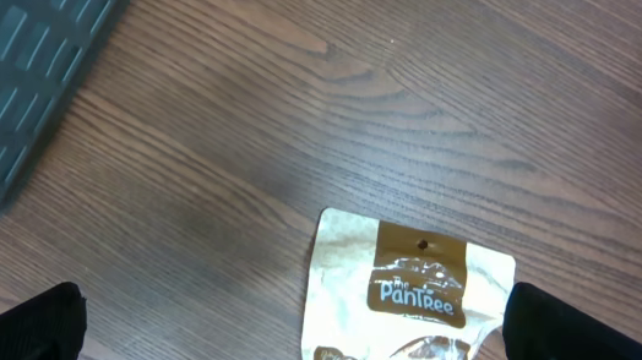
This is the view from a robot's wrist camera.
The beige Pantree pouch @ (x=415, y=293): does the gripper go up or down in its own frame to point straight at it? down
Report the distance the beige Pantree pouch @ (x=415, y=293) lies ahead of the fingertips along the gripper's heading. around 141 millimeters
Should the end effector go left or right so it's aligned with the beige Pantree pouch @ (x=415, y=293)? right
